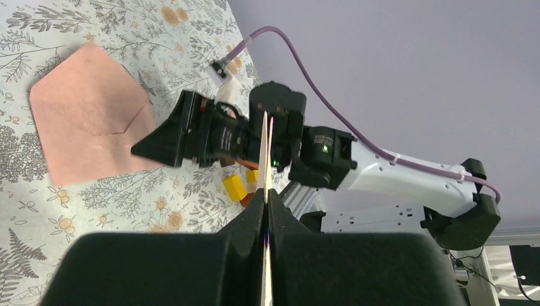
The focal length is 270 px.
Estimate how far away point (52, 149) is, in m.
0.336
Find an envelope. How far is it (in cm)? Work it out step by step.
Position in the image: (92, 111)
Edge pixels: (77, 50), (108, 176)
Span in the image = √((108 − 77)² + (176 − 50)²) = 130 px
Real span ≈ 18.6 cm
Depth = focal length × real span ÷ span in the image = 270 × 18.6 ÷ 130 = 38.6 cm
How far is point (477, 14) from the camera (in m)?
0.594
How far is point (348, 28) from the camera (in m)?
0.711
